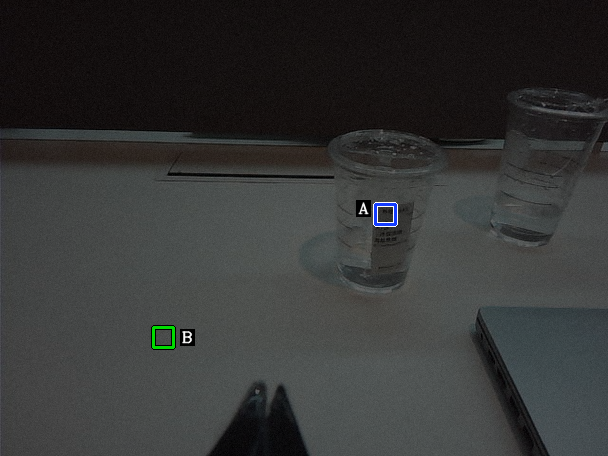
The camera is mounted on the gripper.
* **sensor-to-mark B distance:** 0.33 meters
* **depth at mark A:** 0.33 meters
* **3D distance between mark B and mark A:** 0.20 meters
